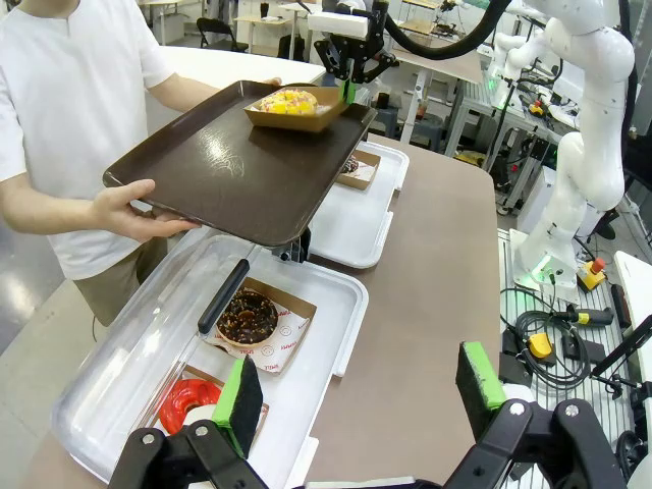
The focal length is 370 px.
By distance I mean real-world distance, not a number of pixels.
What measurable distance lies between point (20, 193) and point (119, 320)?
238mm

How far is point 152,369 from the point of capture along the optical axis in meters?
0.436

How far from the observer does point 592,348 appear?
0.697m

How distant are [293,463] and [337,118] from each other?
0.514 metres

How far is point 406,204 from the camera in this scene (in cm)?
78.0

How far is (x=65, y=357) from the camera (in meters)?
1.199

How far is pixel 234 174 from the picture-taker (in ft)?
1.498

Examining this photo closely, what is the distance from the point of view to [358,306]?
55.1 centimetres

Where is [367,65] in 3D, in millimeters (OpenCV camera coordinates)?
(50, -294, 494)

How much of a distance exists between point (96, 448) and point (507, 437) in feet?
1.528

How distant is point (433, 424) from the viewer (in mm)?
454

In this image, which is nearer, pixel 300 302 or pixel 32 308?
pixel 300 302

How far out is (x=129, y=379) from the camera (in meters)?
0.418

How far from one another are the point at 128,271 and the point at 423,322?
60.7 cm

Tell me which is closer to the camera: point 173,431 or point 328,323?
point 173,431

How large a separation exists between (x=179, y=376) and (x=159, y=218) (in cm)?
20.5

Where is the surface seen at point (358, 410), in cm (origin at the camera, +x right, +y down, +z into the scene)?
(3.2, 19.3, 45.4)

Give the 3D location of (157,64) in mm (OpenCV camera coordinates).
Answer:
(-342, -384, 586)

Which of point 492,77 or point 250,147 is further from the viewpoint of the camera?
point 492,77

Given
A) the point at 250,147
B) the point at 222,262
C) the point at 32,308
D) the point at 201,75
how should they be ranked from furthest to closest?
the point at 32,308 → the point at 201,75 → the point at 222,262 → the point at 250,147

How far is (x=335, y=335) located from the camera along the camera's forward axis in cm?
52.5

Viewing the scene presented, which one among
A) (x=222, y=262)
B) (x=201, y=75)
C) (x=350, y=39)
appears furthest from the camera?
(x=201, y=75)

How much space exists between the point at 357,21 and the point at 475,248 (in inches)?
19.79
